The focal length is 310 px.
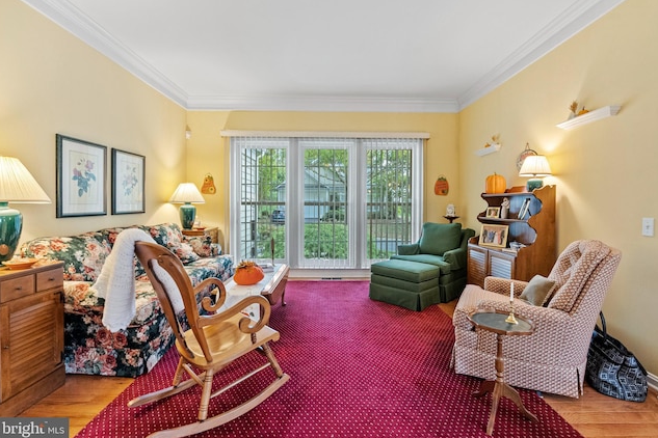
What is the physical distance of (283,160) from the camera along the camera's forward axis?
16.1ft

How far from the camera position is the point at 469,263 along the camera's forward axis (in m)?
3.73

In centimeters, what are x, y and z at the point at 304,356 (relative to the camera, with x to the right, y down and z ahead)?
(-20, 110, 249)

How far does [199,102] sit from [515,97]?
4.29 metres

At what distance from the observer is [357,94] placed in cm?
464

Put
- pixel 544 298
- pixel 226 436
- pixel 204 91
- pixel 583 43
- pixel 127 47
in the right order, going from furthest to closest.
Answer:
pixel 204 91, pixel 127 47, pixel 583 43, pixel 544 298, pixel 226 436

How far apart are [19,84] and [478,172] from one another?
4812 millimetres

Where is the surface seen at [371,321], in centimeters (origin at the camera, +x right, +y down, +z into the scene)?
(44, 106, 324)

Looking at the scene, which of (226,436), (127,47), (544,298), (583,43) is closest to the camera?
(226,436)

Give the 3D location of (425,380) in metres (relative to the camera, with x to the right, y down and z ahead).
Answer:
(0.67, 1.12, 2.17)

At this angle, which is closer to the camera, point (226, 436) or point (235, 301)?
point (226, 436)

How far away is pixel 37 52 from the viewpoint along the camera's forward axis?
242 centimetres

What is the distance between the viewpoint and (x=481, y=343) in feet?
6.94

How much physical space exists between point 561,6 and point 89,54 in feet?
13.7

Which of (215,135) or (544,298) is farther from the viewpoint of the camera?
(215,135)

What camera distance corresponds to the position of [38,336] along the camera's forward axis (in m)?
1.93

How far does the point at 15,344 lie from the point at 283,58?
3.29 m

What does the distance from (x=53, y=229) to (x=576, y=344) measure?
391 centimetres

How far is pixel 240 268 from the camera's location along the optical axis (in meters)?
2.88

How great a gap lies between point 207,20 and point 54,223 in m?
2.17

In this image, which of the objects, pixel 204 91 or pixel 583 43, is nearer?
pixel 583 43

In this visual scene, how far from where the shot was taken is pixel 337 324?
10.4 feet

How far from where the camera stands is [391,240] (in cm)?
499
